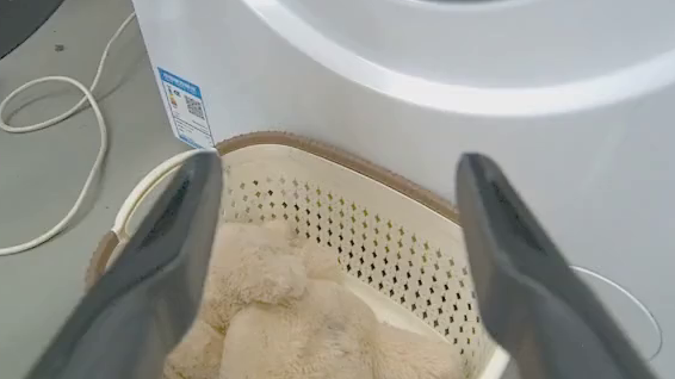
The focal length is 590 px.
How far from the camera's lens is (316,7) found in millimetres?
456

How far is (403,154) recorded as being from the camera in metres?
0.477

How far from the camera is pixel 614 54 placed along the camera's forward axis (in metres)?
0.335

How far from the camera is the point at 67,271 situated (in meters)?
0.631

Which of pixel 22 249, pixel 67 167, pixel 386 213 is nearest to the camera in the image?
pixel 386 213

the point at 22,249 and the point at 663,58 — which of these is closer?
the point at 663,58

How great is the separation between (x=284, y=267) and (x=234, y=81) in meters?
0.209

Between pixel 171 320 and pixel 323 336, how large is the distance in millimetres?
374

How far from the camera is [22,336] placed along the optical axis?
580mm

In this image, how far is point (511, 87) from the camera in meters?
0.391

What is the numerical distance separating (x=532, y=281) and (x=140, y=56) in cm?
92.8

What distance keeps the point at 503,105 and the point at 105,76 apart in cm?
69.1

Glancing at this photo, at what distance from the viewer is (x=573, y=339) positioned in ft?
0.248

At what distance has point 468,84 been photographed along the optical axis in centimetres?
41.1

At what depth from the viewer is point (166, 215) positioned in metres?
0.096

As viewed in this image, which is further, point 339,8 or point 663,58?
point 339,8

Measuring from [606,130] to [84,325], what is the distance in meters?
0.341

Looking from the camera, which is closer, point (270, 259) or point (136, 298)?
point (136, 298)

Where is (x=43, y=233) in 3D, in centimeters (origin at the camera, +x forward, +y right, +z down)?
(67.1, -33.9, 4.9)

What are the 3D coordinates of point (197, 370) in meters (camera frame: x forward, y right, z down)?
(0.465, -0.109, 0.139)

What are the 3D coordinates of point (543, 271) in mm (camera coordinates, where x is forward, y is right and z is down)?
(85, 29, 11)

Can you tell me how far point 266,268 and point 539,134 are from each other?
0.217 meters

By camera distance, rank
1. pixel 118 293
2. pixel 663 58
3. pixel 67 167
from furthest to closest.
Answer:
pixel 67 167 > pixel 663 58 > pixel 118 293
